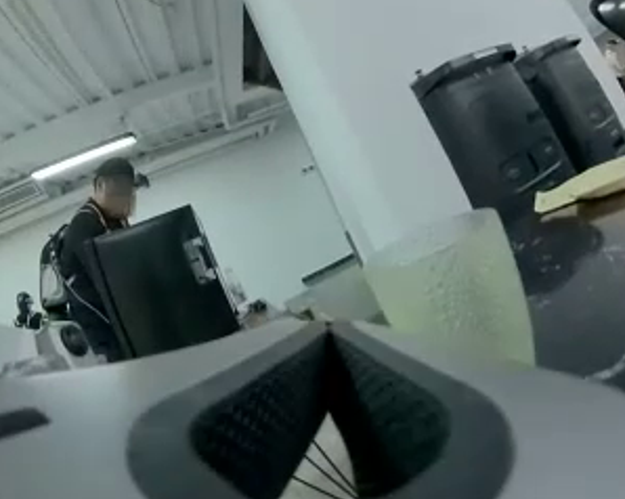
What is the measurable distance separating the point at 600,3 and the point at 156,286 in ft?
5.91

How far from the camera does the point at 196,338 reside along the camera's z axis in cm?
101.4

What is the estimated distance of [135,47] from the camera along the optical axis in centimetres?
197.6

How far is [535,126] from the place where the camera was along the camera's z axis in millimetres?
1019

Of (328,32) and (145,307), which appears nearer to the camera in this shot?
(328,32)

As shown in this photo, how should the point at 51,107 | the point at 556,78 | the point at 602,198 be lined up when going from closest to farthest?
the point at 602,198 < the point at 556,78 < the point at 51,107

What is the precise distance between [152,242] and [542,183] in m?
1.40

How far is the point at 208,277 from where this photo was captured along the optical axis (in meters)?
1.04

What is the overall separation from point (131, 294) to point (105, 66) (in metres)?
2.23

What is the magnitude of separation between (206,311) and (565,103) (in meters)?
1.85

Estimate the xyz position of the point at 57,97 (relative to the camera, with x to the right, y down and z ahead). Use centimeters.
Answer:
(-228.5, -119.4, 215.0)

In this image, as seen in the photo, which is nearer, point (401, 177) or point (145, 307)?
point (401, 177)

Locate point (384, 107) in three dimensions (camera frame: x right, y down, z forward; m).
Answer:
(0.196, -0.373, 0.772)

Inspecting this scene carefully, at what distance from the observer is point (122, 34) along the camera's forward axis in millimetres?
1811

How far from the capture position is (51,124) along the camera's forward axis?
236.5cm

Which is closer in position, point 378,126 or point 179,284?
point 378,126

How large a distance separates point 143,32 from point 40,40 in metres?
0.78

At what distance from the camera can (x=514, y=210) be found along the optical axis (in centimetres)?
99.4

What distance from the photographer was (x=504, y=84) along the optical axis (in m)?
1.01

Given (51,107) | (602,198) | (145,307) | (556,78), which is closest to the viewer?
(602,198)

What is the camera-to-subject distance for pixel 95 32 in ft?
5.52

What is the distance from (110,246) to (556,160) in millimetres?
1659

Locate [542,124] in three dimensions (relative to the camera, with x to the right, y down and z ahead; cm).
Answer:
(93.0, -45.5, 102.6)
